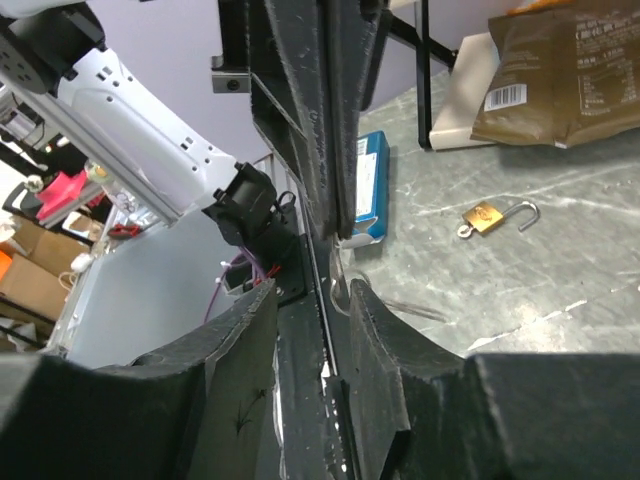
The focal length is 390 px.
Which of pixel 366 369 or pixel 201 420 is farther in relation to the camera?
pixel 366 369

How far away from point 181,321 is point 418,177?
1.383ft

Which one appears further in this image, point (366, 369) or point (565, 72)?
point (565, 72)

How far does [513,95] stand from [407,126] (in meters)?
0.201

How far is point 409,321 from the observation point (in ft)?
1.382

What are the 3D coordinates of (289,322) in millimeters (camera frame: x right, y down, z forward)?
(-48, 107, 501)

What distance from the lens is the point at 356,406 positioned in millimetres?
384

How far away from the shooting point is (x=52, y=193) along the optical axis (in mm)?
1247

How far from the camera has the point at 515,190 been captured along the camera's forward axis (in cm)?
46.3

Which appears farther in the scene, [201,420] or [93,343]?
[93,343]

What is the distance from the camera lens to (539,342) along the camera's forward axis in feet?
1.132

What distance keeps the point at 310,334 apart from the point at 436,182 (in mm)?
262

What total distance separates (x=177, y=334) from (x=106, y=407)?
1.984 ft

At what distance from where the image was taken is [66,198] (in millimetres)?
1240

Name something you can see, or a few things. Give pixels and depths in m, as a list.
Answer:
- padlock [485, 216]: 0.447 m

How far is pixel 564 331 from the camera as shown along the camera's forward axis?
341 millimetres

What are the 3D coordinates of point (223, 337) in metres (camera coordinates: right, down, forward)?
(-0.023, 0.022, 0.088)

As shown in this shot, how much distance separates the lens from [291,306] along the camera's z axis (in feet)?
1.702
